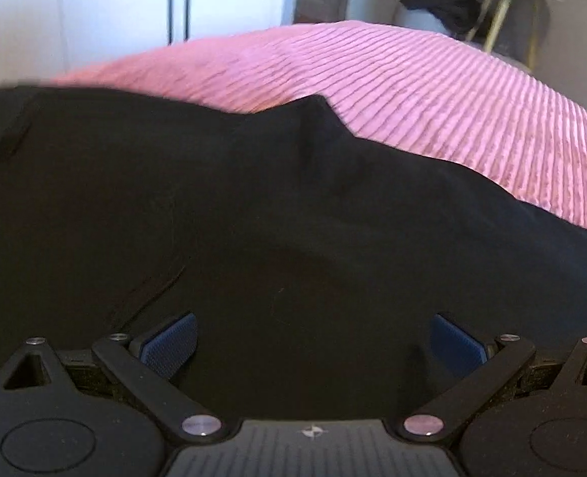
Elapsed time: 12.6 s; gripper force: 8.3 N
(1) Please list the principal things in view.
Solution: Black cloth, pink ribbed covering, gripper fingers
(2) The pink bedspread @ (485, 107) vs pixel (176, 402), which is nearer the lens?
Solution: Pixel (176, 402).
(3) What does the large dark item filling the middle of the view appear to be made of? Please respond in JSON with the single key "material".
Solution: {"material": "fabric"}
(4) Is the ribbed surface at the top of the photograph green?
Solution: No, the ribbed surface at the top of the photograph is pink.
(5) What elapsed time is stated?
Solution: 12.6 s
(6) Tell me how far it is between the pink bedspread @ (485, 107) and pixel (176, 402).
Solution: Roughly 47.9 cm.
